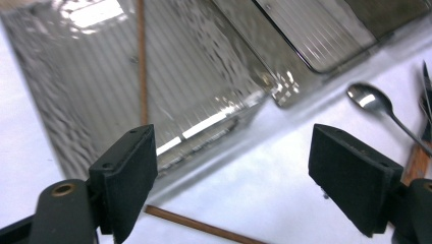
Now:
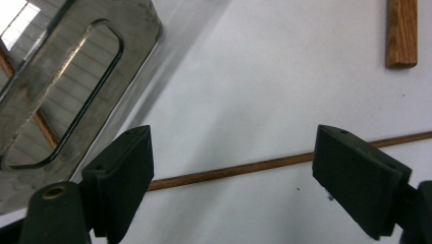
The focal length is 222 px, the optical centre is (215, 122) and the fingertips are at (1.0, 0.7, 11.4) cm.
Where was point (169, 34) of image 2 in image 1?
[253, 125]
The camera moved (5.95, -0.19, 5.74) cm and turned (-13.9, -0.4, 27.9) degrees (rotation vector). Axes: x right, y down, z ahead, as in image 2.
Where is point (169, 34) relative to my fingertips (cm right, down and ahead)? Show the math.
Match in image 1: (253, 125)
Lens distortion: small
With the camera's turn undone = (253, 125) rotated by (13.9, 0.4, -27.9) degrees = (240, 53)
Parallax in x = 240 - 169 = 71 px
Pixels from centre = 240 - 215 = 25 px
Depth = (focal length * move right - pixels from centre * move ahead) / parallax = (222 * 5.95 - 25 * 5.74) / 71 = (1320.9 - 143.5) / 71 = 1177.4 / 71 = 16.6 cm
Right of the camera = (x - centre x) * depth / focal length = (169 - 215) * 16.6 / 222 = -3.4 cm
Down from the camera = (y - centre y) * depth / focal length = (34 - 122) * 16.6 / 222 = -6.6 cm
Offset = (right, down, depth) - fingertips = (-3.4, -6.6, 16.6) - (1.0, 0.7, 11.4) = (-4.4, -7.3, 5.2) cm
Between the fingers? no
